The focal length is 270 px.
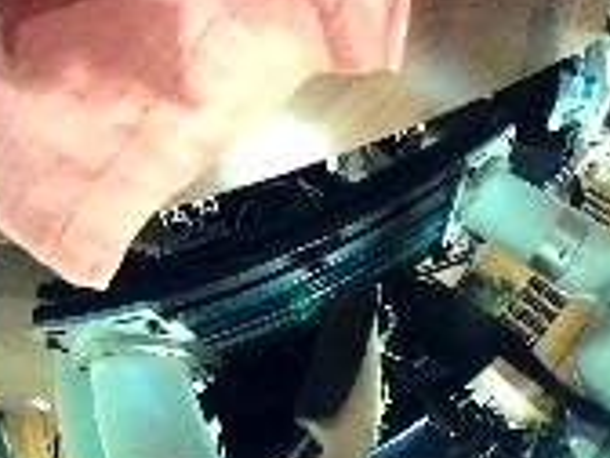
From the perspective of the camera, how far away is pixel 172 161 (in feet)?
0.276

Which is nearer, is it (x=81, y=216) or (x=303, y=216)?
(x=81, y=216)

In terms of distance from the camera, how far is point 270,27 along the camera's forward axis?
66mm

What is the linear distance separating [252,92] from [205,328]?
0.250 m

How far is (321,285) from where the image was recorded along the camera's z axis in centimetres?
31.0

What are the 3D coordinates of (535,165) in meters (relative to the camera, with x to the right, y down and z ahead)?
(0.661, -0.108, 0.649)

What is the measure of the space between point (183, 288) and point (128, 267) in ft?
0.199

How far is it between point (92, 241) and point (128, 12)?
0.237ft

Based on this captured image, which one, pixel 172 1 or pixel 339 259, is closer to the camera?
pixel 172 1

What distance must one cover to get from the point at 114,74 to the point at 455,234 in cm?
44.6

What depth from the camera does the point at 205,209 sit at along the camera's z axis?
228mm

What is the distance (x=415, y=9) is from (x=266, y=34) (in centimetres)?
6.7

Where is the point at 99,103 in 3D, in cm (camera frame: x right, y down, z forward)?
(-5.9, -2.9, 6.1)

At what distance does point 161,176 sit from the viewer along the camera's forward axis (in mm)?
86

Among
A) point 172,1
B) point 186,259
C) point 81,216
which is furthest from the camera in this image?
point 186,259

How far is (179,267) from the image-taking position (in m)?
0.233

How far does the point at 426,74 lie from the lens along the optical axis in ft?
0.357

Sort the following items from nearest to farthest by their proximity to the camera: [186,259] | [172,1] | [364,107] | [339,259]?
[172,1] < [364,107] < [186,259] < [339,259]

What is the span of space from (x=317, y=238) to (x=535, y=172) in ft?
2.624

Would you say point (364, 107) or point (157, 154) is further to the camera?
point (364, 107)

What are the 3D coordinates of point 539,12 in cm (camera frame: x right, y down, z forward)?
(19.5, -14.2, 12.8)

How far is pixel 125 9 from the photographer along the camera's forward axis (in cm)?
4.6

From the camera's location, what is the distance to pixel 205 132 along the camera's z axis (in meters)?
0.082
